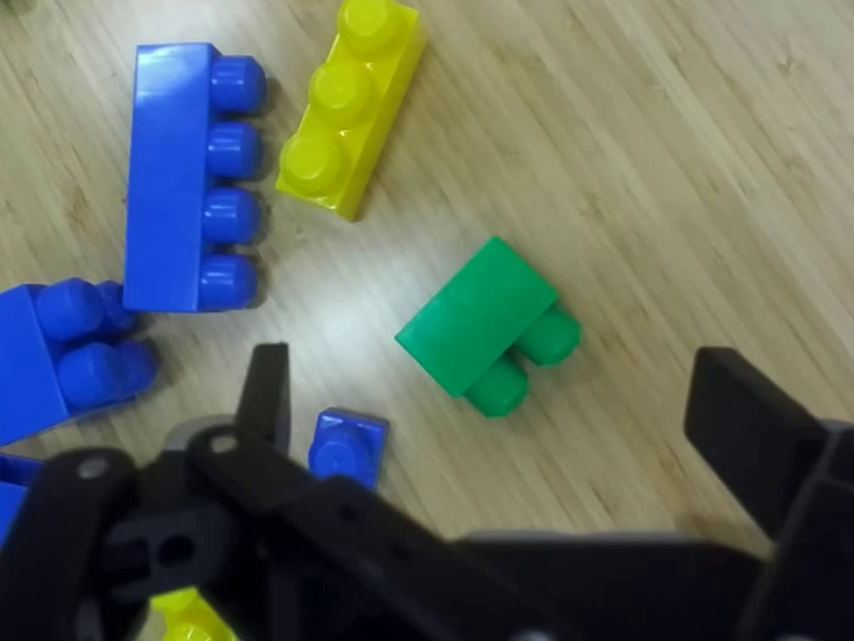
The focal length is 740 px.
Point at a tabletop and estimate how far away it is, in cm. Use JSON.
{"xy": [719, 118], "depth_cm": 33.0}
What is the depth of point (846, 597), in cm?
7.7
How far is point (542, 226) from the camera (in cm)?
34.5
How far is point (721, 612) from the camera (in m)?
0.08
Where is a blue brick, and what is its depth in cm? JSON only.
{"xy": [347, 449], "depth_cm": 32.3}
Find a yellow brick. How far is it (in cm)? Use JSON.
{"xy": [352, 103], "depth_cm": 30.8}
